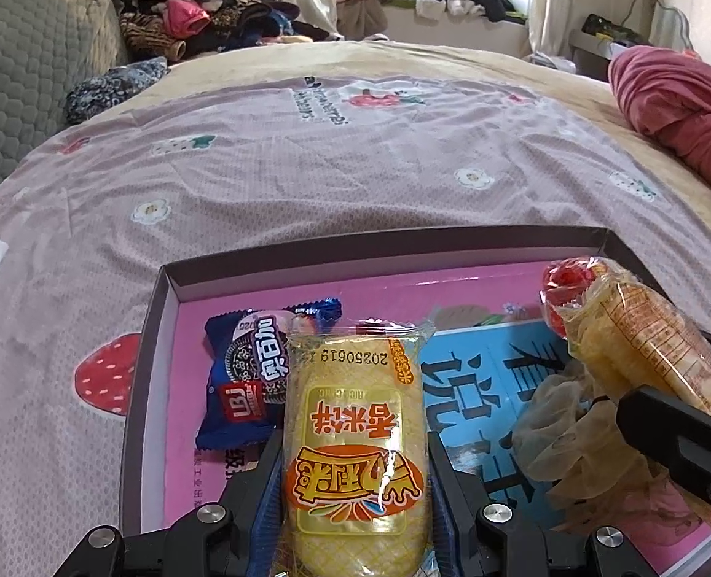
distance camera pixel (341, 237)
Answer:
The z-distance from the camera to pixel (341, 237) is 21.1 cm.
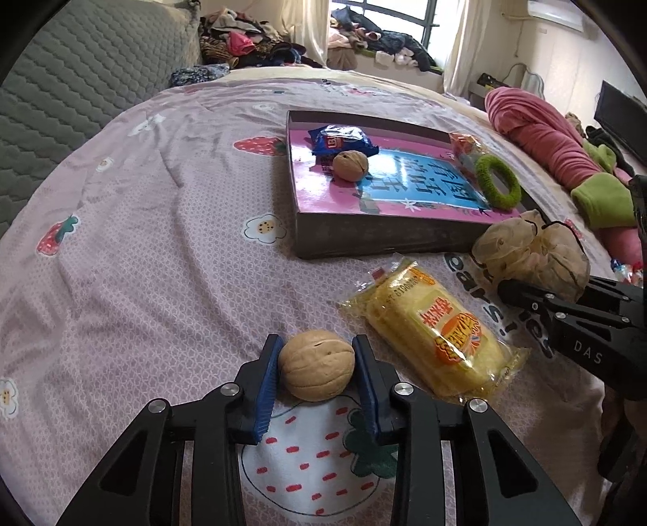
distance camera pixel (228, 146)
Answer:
The z-distance from the camera to pixel (228, 146) is 25.0 cm.
